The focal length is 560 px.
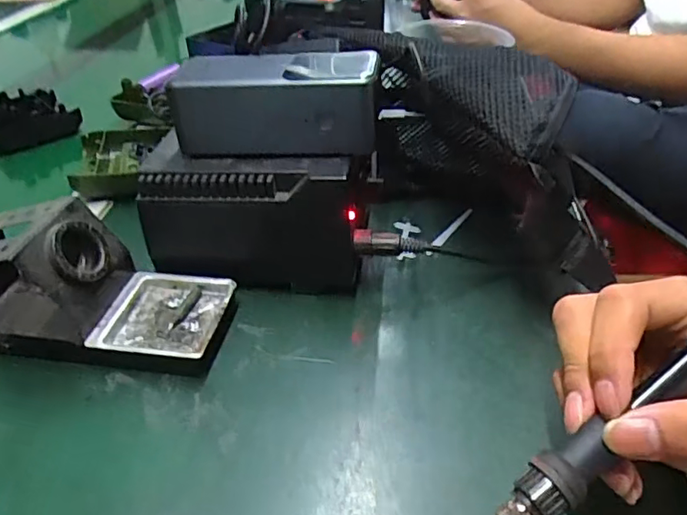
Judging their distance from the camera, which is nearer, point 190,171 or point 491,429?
point 491,429

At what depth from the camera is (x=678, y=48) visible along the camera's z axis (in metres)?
0.696

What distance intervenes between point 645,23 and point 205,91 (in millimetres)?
911

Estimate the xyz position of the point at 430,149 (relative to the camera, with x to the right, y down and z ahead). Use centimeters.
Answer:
(7.4, -9.2, 47.7)

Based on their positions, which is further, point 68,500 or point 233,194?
point 233,194

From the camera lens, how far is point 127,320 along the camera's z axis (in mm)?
354

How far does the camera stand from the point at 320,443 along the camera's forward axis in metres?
0.294

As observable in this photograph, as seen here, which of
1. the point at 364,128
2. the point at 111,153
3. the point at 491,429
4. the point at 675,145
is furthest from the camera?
the point at 675,145

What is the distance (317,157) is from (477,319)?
0.147 metres

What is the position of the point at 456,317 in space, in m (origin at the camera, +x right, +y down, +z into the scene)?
(0.074, 0.040, 0.368)

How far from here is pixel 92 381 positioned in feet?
1.074

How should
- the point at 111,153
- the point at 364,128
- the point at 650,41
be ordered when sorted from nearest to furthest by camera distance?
the point at 364,128, the point at 111,153, the point at 650,41

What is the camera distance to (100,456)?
11.45 inches

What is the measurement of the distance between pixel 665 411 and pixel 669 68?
2.137ft

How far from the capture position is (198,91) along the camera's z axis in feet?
1.087

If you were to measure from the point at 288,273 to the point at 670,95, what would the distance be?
633 millimetres

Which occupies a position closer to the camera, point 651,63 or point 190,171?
point 190,171

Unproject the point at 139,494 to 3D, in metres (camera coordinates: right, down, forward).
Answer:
(-0.099, 0.116, 0.274)

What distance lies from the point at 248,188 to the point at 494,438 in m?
0.200

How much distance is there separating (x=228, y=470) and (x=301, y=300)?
0.432ft

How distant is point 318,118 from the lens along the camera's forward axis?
334 mm

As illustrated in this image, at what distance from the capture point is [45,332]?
1.080ft

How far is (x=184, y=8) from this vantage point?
179.6cm
